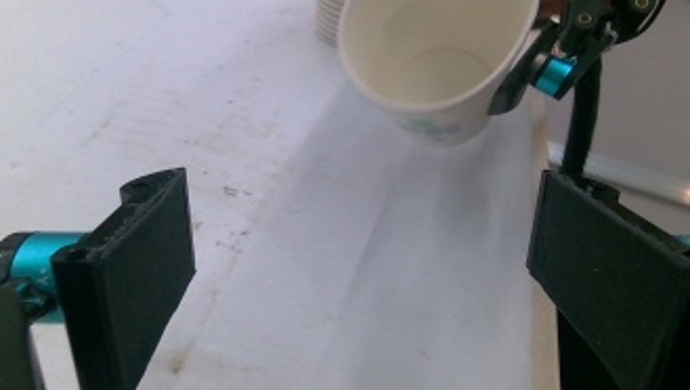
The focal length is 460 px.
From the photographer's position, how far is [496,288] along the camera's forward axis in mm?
225

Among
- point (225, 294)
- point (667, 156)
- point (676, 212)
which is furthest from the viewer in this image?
point (667, 156)

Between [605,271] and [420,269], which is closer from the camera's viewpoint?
[605,271]

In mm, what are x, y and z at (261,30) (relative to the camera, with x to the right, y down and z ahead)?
(-71, -138, 377)

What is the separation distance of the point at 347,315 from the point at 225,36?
261 millimetres

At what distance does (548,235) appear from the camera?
0.102 meters

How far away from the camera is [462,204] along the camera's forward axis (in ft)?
0.859

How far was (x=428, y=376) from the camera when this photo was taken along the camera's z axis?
19.1 cm

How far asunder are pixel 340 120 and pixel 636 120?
129.1cm

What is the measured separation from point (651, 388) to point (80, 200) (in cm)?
25.1

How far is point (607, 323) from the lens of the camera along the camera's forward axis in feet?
0.270

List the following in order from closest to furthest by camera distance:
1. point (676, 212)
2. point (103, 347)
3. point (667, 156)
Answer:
1. point (103, 347)
2. point (676, 212)
3. point (667, 156)

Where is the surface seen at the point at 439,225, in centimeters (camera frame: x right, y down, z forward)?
(5.1, 1.6, 24.9)

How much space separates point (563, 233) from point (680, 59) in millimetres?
1872

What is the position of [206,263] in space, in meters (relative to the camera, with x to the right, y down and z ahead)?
(-0.067, 0.033, 0.217)

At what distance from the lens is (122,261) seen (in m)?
0.071

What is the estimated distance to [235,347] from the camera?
191 mm

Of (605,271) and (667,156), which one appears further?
(667,156)

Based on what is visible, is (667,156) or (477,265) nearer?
(477,265)

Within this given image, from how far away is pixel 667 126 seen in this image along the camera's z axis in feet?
4.219

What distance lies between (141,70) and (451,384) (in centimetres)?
28.8

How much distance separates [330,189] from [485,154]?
106 millimetres

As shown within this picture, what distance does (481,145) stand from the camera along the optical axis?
300 millimetres
